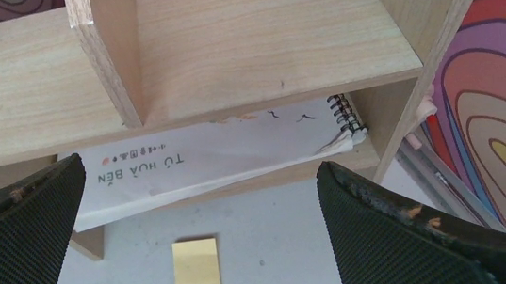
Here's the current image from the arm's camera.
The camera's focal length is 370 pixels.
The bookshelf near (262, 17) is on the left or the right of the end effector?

Right.

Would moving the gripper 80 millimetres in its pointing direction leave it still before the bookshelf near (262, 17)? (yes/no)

Yes.

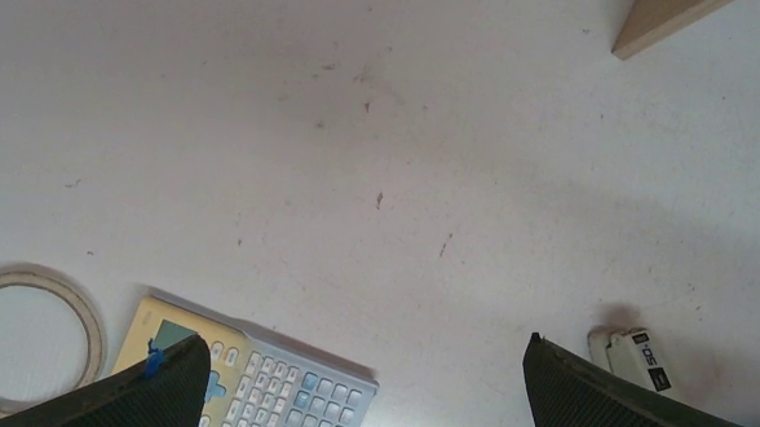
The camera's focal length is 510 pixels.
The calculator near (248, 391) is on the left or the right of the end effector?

Left.

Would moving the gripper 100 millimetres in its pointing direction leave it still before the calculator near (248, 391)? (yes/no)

No.

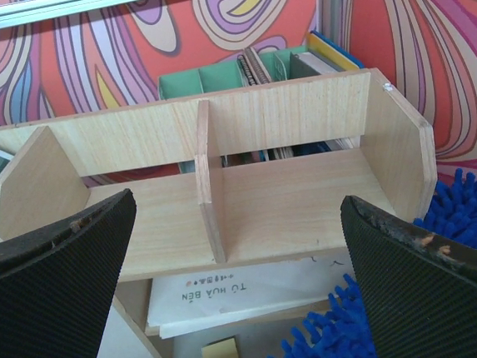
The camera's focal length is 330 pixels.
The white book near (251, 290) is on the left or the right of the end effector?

Right.

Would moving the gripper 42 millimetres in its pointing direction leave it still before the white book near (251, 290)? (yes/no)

Yes.

